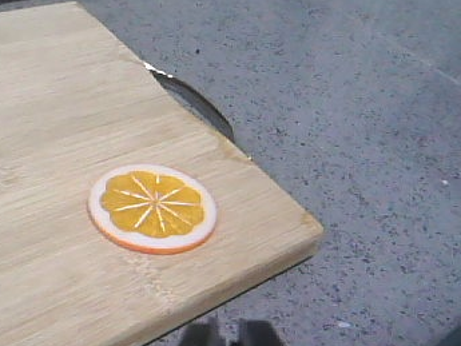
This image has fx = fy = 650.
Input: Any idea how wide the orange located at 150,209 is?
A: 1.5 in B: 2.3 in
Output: B: 2.3 in
